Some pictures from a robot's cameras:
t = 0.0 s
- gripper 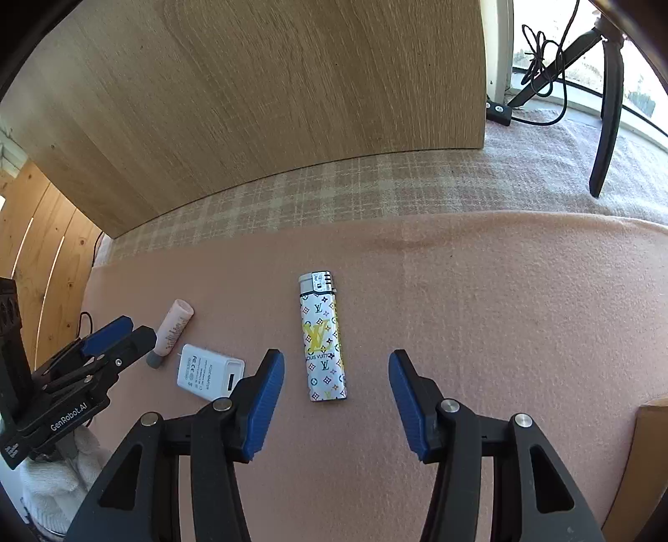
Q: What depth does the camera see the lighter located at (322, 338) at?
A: Approximately 6.0in
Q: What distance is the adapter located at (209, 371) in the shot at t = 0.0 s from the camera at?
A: Approximately 6.1in
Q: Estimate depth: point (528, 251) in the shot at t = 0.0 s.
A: Approximately 5.4in
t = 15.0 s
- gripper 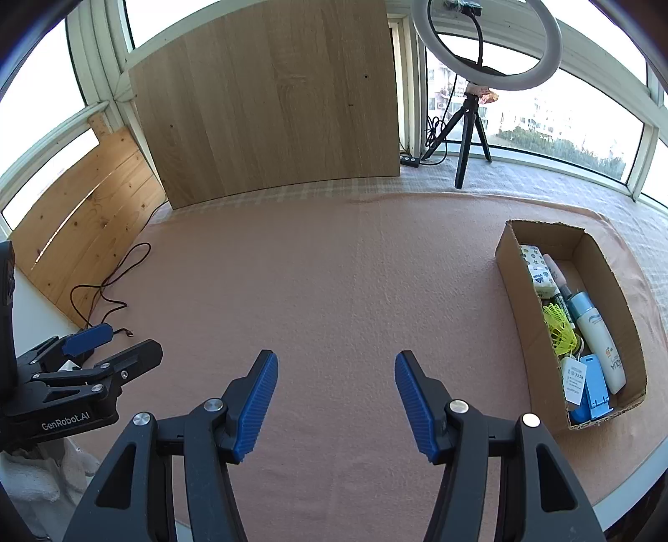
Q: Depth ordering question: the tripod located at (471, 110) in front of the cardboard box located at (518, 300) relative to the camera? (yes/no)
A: No
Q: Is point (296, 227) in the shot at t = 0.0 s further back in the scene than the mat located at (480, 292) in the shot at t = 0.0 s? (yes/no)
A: Yes
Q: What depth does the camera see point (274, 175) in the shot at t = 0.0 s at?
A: Approximately 9.1in
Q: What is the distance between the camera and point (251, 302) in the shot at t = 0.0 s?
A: Approximately 7.5in
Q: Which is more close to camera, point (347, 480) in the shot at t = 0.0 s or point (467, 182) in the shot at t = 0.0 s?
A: Point (347, 480) in the shot at t = 0.0 s
